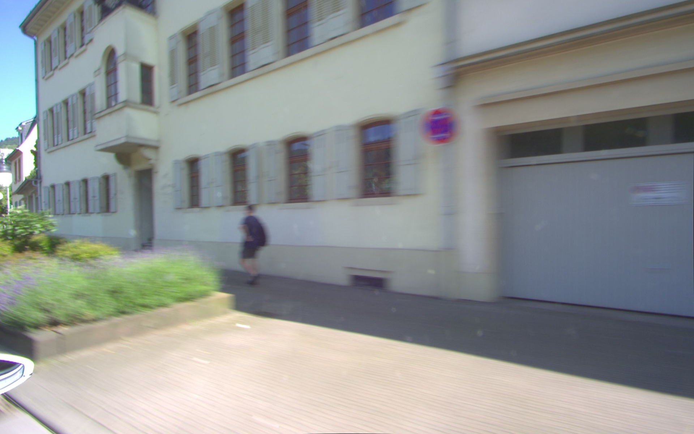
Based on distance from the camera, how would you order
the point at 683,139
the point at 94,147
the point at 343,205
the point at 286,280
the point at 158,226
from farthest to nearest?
the point at 94,147
the point at 158,226
the point at 286,280
the point at 343,205
the point at 683,139

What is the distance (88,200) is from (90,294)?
1496 centimetres

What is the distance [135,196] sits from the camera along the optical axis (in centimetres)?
1311

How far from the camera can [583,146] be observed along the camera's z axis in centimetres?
525

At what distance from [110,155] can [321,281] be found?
1175 centimetres

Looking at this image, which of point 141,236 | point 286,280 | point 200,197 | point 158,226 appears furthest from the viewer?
point 141,236

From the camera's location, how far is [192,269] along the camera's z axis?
534 centimetres

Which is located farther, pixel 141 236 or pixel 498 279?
pixel 141 236

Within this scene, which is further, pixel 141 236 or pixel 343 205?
pixel 141 236

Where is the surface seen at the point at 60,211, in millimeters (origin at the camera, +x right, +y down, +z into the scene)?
(-14320, -592, 17741)

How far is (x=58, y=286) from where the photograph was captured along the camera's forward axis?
4.21 m

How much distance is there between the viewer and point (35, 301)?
390 cm

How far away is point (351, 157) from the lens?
7246 mm

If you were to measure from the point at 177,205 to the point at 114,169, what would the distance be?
16.6 feet

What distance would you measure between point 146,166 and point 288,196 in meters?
7.00

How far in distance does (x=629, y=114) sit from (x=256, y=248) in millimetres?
6762

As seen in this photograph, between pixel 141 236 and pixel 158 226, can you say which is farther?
pixel 141 236

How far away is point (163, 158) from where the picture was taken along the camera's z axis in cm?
1182

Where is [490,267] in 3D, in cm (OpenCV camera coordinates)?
(230, 67, 570)

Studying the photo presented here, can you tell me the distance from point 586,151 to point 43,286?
24.2 feet

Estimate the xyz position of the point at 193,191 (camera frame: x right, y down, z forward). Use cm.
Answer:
(-485, -97, 1116)

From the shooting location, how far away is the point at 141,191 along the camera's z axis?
13284 millimetres

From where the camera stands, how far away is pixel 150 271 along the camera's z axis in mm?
4890
